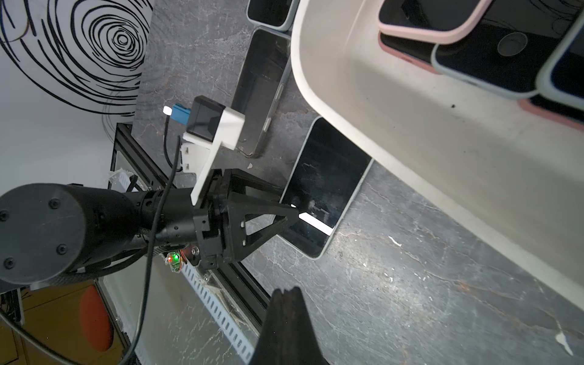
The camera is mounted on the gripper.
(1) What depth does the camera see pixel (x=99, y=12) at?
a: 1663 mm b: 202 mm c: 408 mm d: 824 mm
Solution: c
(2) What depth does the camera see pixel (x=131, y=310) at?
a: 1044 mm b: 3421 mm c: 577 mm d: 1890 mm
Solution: c
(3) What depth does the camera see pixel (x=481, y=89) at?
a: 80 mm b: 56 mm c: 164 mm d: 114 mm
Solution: c
